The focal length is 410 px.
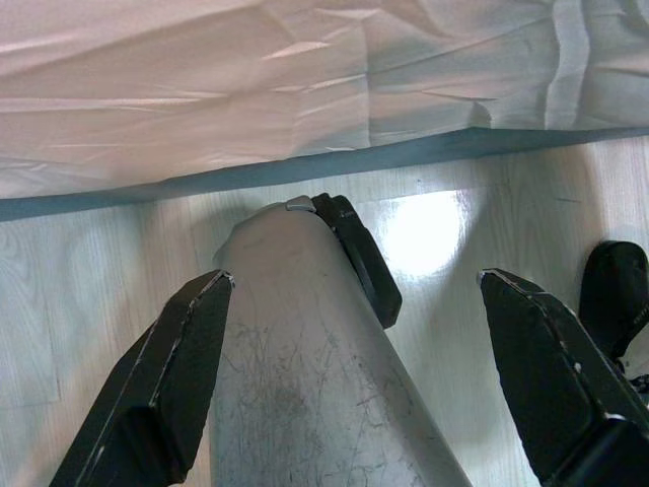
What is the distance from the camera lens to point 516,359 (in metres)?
0.092

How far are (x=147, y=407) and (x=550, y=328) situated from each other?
0.245 ft

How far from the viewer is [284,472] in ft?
0.337

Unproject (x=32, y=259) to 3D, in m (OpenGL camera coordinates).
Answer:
(-0.396, -0.023, -0.550)

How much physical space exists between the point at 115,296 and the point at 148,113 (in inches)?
16.38

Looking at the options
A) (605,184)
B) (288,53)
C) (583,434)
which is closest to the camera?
(583,434)

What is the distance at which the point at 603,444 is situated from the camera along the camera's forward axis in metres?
0.067

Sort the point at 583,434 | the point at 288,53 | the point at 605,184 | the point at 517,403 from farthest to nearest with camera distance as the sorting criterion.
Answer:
the point at 605,184 > the point at 288,53 > the point at 517,403 > the point at 583,434

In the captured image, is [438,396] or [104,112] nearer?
[104,112]

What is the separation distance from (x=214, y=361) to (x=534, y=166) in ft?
1.755

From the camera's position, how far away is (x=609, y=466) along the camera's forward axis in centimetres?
6.9

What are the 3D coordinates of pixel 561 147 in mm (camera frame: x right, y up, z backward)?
(298, 121, -524)

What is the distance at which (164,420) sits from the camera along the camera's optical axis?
0.231 feet

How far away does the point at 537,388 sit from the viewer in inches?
3.25

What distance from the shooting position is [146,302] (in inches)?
21.88

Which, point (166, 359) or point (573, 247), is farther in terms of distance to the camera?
point (573, 247)

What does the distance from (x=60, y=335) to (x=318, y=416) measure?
22.95 inches

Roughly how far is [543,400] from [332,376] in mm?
56

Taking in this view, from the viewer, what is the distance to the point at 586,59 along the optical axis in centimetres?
23.1

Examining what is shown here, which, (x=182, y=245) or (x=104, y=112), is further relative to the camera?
(x=182, y=245)

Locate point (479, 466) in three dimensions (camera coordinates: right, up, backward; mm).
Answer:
(205, -304, -557)

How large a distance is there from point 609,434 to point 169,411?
2.89 inches

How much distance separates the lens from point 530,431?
0.084m
